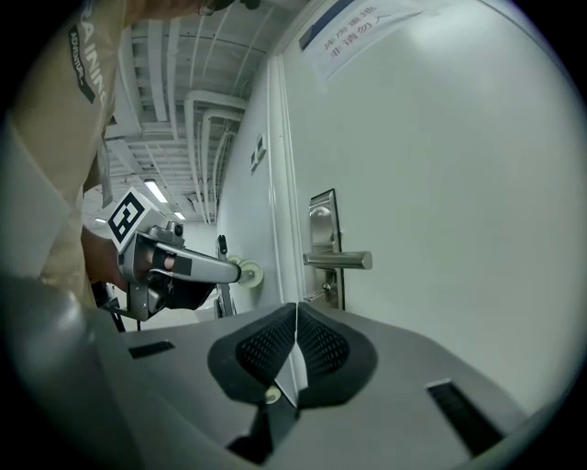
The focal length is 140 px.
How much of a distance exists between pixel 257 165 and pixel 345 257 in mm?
645

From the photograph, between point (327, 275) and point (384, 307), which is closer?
point (384, 307)

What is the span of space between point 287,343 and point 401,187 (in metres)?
0.22

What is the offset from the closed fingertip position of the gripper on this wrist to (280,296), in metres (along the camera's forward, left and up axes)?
(0.310, 0.044, -0.144)

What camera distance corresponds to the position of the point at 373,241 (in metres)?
0.20

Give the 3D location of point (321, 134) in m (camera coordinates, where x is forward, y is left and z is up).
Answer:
(0.269, -0.057, 0.226)

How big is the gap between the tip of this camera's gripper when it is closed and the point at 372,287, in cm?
16.3

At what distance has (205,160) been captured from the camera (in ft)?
5.09

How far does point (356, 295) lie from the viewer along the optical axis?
0.22 metres

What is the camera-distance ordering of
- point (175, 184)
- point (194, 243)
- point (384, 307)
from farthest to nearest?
point (194, 243), point (175, 184), point (384, 307)

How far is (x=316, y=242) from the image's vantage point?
29.2cm

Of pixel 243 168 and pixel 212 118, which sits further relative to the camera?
pixel 212 118

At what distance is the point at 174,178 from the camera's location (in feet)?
7.32

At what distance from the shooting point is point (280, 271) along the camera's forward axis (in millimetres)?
415

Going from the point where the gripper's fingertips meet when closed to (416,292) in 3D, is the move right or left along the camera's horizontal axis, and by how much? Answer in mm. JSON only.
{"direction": "right", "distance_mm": 167}

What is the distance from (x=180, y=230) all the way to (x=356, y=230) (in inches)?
11.21

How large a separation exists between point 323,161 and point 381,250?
213 millimetres

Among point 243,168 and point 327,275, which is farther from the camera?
point 243,168

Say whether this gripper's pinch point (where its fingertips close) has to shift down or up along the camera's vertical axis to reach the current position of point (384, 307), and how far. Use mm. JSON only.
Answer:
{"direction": "down", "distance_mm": 59}

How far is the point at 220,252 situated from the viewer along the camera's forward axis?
1.555 ft

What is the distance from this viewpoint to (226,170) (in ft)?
6.08

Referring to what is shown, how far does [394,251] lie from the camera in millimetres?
169

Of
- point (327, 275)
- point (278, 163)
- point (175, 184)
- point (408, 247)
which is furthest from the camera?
point (175, 184)

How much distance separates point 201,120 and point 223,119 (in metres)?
0.23

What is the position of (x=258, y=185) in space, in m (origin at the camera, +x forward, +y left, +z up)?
(0.614, 0.178, 0.229)

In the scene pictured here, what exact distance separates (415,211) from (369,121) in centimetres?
16.5

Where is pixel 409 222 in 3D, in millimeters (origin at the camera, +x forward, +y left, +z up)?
(151, -148, 16)
